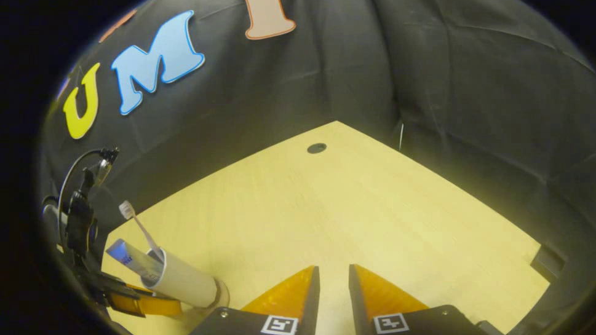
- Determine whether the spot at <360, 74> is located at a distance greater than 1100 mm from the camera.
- no
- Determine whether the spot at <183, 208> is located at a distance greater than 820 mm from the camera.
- no
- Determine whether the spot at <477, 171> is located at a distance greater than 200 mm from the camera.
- yes
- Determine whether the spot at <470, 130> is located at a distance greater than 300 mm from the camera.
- yes
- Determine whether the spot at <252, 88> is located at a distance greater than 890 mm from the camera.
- no
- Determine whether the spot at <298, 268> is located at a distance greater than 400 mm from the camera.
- no
